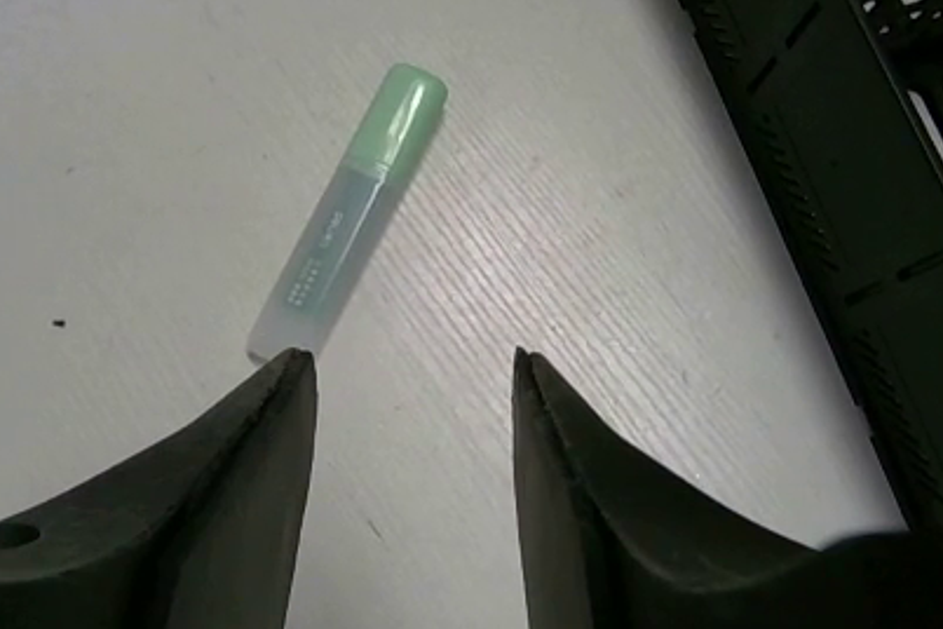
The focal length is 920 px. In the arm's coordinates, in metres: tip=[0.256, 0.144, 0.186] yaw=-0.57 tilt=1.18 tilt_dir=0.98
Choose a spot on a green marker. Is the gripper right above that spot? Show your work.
Green marker: pixel (399, 123)
Going straight down, the gripper lands at: (412, 464)
Error right in the image ≈ -0.006 m
Error up in the image ≈ 0.119 m
Image right, in the arm's axes = (cos(yaw), sin(yaw)) = (cos(-0.57), sin(-0.57)) = (0.842, -0.540)
Image up, in the arm's axes = (-sin(yaw), cos(yaw)) = (0.540, 0.842)
Move = error right × image right + error up × image up = -0.006 × (0.842, -0.540) + 0.119 × (0.540, 0.842) = (0.059, 0.103) m
New position = tip + move = (0.256, 0.144) + (0.059, 0.103) = (0.315, 0.247) m
Distance to move = √(0.059² + 0.103²) = 0.119 m
Lined up (within 0.02 m)? 0.119 ≥ 0.02, so no
